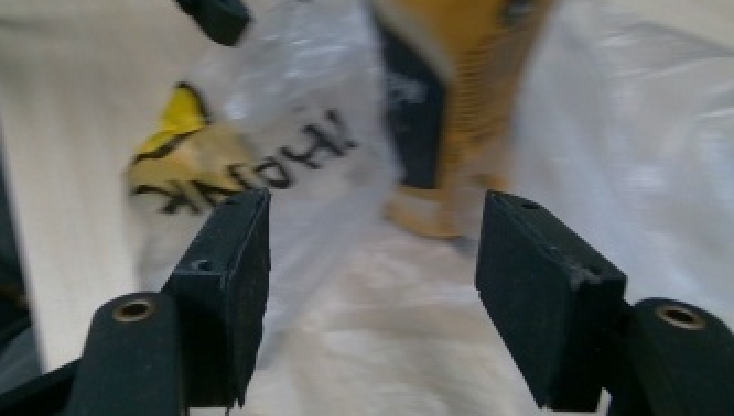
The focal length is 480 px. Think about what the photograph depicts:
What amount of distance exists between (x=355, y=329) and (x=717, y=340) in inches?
5.52

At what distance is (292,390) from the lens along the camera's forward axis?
0.595 ft

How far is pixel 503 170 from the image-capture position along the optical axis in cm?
18.8

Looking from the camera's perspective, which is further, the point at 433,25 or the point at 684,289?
the point at 684,289

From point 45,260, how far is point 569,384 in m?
0.23

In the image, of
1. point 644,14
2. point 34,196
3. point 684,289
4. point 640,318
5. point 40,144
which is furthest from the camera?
point 644,14

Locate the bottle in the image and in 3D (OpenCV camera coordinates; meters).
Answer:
(461, 47), at (0.025, -0.043, 0.130)

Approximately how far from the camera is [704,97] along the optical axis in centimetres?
18.7

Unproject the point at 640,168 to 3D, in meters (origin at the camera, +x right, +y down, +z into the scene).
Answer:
(0.107, -0.016, 0.196)

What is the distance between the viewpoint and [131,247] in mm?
221

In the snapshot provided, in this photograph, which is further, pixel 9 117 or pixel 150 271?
pixel 9 117

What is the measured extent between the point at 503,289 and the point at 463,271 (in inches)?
4.38

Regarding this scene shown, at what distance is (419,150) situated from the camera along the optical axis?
0.17m

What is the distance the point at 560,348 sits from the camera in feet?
0.25

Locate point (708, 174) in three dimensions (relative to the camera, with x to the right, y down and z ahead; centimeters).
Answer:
(12.4, -1.2, 18.3)

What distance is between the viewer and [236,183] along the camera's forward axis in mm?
222

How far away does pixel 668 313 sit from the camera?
7.1cm

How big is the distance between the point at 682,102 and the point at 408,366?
0.470ft
